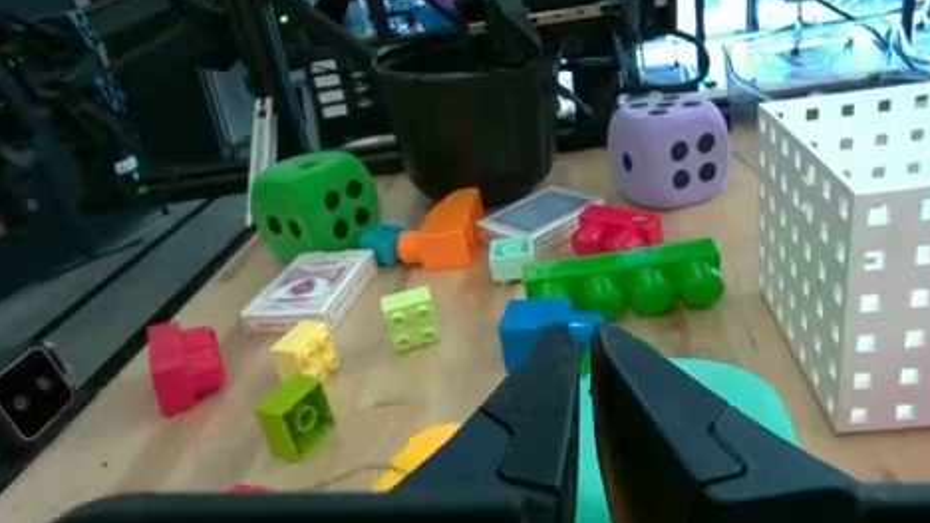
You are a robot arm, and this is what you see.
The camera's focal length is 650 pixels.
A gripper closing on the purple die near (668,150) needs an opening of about 0.10 m.
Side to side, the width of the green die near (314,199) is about 0.11 m.
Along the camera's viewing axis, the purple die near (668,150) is 0.53 m out.
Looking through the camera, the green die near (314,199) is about 0.53 m away.
